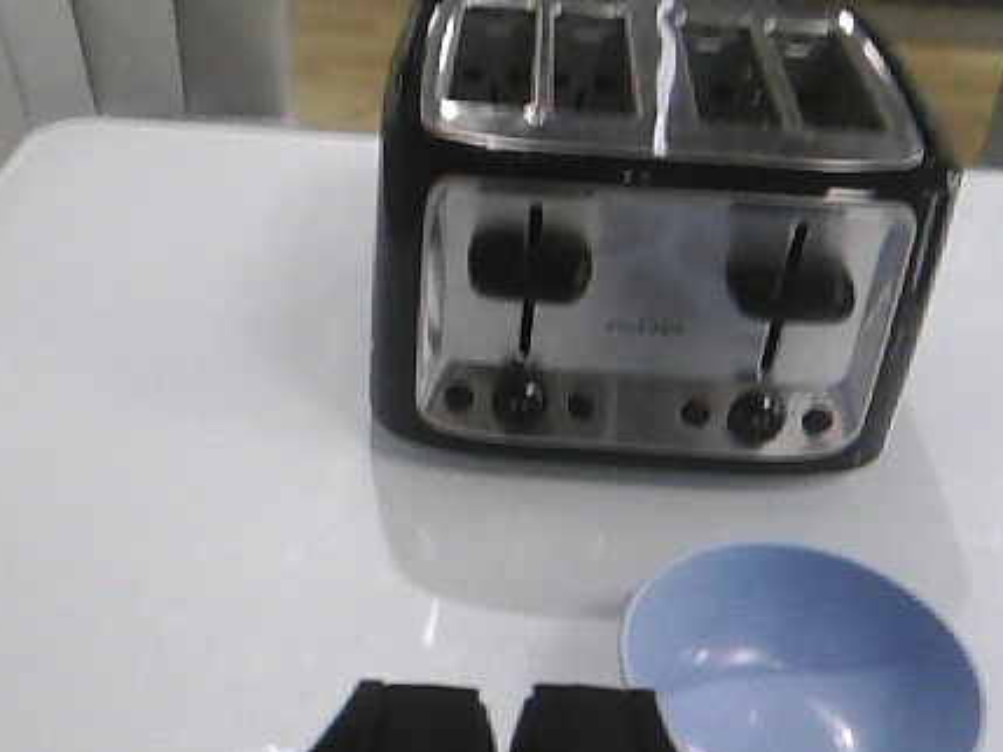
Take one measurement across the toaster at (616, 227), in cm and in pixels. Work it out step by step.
Real size ≈ 24.5 cm
Edges: (380, 216), (940, 243)
Size in the image = √((940 − 380)² + (243 − 216)²) = 561 px
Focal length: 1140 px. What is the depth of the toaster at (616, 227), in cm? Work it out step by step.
Depth = focal length × real size ÷ size in the image = 1140 × 24.5 ÷ 561 = 49.8 cm
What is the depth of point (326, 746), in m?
0.103
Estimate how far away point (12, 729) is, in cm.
45.7
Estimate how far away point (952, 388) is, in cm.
67.0
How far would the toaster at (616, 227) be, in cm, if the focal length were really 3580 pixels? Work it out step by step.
Depth = focal length × real size ÷ size in the image = 3580 × 24.5 ÷ 561 = 156.3 cm
